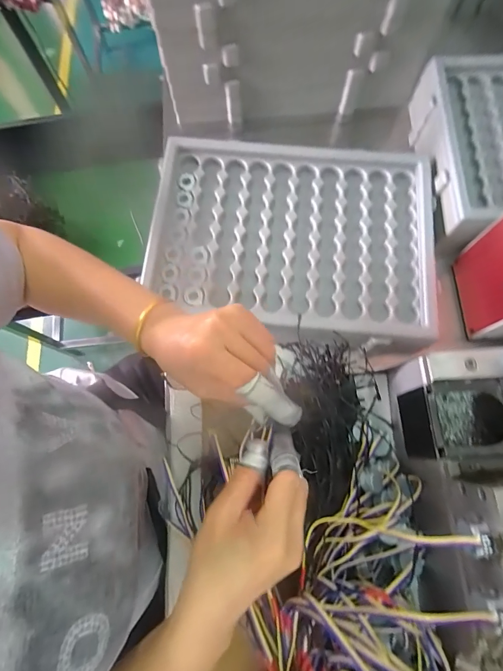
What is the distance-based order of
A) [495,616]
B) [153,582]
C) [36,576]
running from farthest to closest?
[153,582] > [495,616] > [36,576]

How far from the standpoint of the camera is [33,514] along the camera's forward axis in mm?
190

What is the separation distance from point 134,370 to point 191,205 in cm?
26.6

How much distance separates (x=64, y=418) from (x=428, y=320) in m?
0.425

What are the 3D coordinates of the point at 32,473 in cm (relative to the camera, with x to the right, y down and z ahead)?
(-12.7, 8.0, 19.7)

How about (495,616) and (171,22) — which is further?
(171,22)

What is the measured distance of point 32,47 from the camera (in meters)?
1.019

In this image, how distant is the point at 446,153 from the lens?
49.3 cm

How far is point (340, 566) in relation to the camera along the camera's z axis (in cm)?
31.2

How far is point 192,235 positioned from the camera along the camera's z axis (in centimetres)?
49.5

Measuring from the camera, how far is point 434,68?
20.79 inches

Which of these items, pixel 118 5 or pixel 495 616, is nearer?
pixel 495 616

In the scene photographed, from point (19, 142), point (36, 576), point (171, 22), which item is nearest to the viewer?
point (36, 576)

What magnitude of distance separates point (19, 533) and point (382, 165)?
0.588 metres

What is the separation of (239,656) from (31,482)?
1.186 feet

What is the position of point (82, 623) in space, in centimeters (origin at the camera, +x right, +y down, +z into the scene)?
(-9.7, 16.5, 19.6)

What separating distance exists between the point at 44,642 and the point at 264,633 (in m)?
0.213

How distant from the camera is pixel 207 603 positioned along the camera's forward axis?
208 millimetres

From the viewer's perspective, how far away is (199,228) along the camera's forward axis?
49.8 cm

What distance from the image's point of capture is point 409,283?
0.476 meters

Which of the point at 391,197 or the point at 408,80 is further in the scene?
the point at 408,80

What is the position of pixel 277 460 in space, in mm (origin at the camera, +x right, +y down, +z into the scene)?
(18, 86, 234)

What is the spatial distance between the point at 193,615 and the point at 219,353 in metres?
0.160
